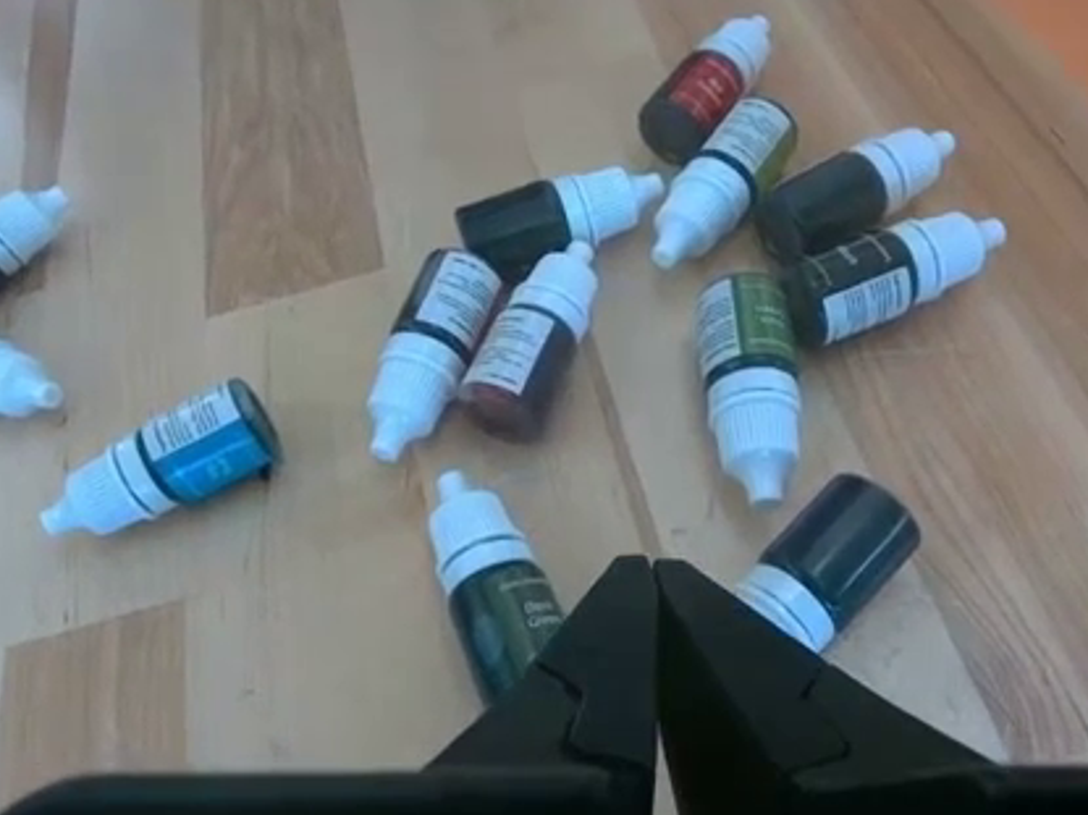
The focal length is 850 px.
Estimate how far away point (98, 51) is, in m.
0.278
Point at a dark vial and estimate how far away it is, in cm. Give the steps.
Location: (848, 541)
Endpoints: (793, 523), (872, 597)
Size in the image = sqrt((872 - 793)^2 + (597 - 523)^2) = 108 px
Actual size ≈ 1.8 cm
Distance from the camera = focal length * actual size / size in the image = 850 * 1.8 / 108 = 14.2 cm
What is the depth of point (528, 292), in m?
0.181
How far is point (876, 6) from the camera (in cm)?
24.0
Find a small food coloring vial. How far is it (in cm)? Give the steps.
Location: (504, 609)
Endpoints: (446, 595), (535, 562)
Size in the image = sqrt((535 - 446)^2 + (595 - 562)^2) = 95 px
Actual size ≈ 1.7 cm
Distance from the camera = focal length * actual size / size in the image = 850 * 1.7 / 95 = 15.2 cm
